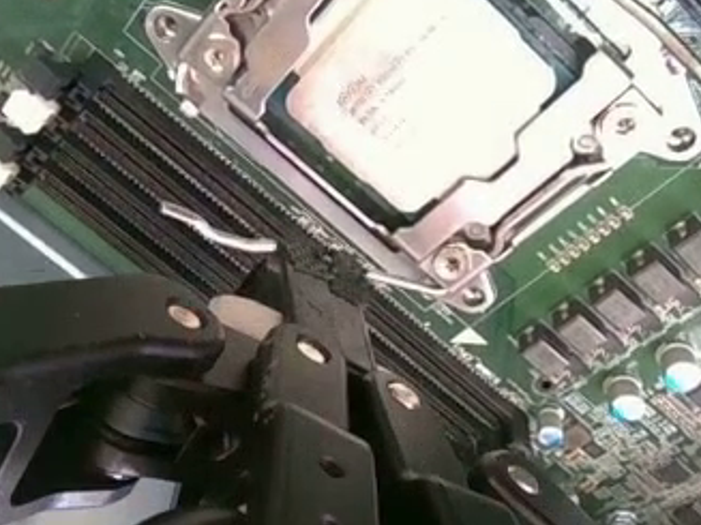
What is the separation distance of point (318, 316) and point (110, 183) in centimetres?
9.0

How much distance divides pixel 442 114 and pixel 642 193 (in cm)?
4.7

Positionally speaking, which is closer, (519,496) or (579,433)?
(519,496)

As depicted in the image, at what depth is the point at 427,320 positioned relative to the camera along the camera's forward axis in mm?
215

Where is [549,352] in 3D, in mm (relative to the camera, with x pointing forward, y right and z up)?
(207, 47, -22)

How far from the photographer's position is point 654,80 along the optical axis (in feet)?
0.581

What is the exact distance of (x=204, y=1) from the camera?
181 millimetres

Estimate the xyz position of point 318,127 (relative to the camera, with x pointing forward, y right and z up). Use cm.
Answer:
(18.4, -0.7, 2.8)

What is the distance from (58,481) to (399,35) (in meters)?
0.111

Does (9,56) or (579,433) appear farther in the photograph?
(579,433)

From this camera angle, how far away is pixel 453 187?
188 millimetres

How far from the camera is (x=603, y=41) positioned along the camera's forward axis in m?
0.173

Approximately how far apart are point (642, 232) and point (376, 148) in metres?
0.062

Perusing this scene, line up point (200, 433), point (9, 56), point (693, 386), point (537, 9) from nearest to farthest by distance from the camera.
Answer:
point (200, 433) < point (537, 9) < point (9, 56) < point (693, 386)

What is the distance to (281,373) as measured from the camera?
109mm

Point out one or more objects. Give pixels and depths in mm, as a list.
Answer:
- cpu [423, 52]: 173 mm

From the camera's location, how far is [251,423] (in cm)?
10.0

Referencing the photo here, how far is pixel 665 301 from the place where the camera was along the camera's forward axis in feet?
0.645
